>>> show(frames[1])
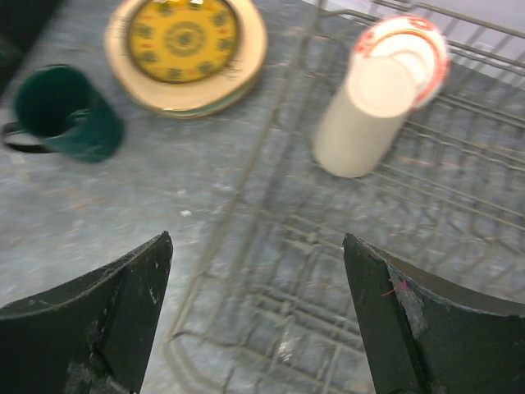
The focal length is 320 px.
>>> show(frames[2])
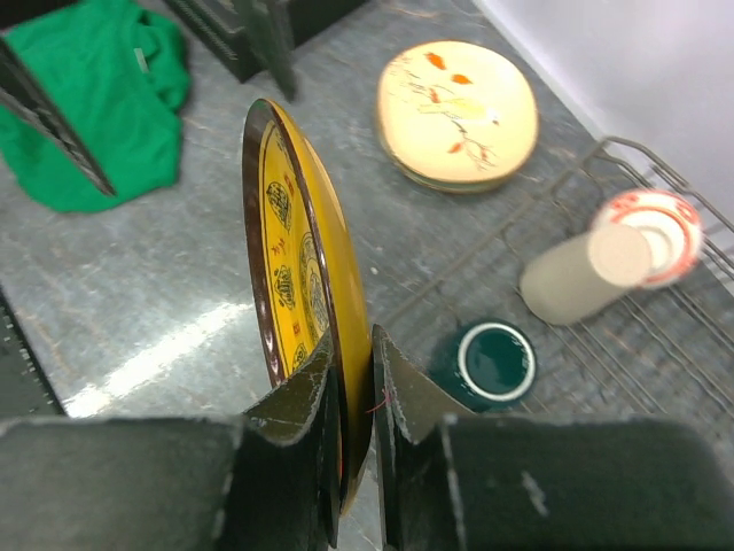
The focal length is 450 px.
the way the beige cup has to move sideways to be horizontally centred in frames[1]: left.
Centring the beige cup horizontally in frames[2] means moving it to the left.
